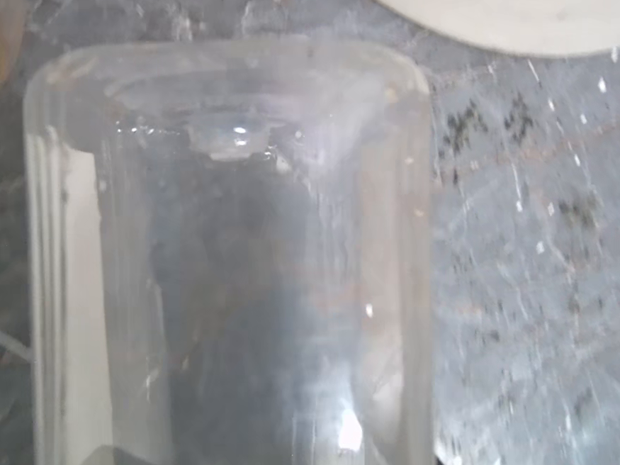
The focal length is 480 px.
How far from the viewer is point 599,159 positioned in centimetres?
16.1

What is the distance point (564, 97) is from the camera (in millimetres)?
158

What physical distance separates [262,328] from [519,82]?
0.105 meters

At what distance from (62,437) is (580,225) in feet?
0.514

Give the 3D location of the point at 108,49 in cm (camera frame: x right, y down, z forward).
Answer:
(-5.4, -4.5, 11.6)

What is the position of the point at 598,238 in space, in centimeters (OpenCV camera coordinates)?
(8.7, 0.1, 16.1)

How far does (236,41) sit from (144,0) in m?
0.027

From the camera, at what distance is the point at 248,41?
127mm

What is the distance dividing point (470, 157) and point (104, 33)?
10.9cm

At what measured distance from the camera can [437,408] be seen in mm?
144

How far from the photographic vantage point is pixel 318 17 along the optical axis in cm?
13.4

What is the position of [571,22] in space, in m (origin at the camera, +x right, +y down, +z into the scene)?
(0.064, -0.050, 0.125)

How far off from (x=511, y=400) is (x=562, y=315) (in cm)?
2.9

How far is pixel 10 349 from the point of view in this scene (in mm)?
111

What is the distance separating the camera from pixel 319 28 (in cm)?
13.4

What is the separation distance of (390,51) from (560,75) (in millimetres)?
57

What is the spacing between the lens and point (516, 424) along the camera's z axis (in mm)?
152

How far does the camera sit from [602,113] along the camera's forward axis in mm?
162
